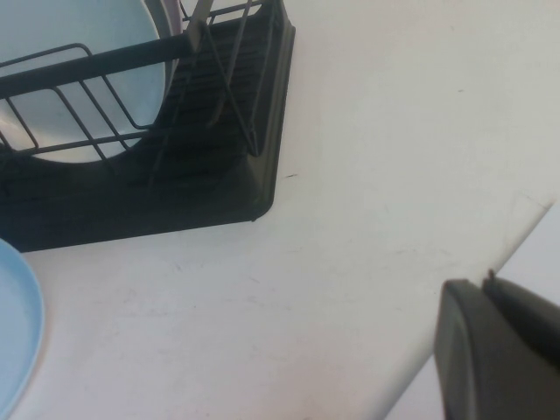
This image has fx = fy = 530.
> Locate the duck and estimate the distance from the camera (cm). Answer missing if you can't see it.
missing
> how far away is the spot at (226, 301) from the camera in this shot
Tell me briefly.
Approximately 31.1 centimeters.
